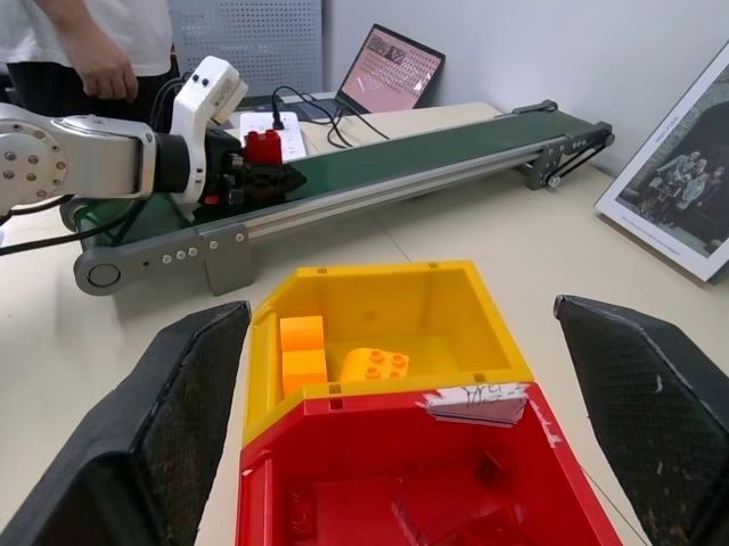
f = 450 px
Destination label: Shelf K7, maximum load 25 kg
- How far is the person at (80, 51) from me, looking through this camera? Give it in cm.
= 73
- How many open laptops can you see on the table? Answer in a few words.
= Just one laptop
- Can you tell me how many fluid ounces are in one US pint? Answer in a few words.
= 16 fluid ounces
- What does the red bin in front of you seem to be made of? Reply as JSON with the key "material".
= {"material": "plastic"}
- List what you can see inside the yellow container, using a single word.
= Blocks
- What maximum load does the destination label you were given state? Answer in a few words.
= 25 kg
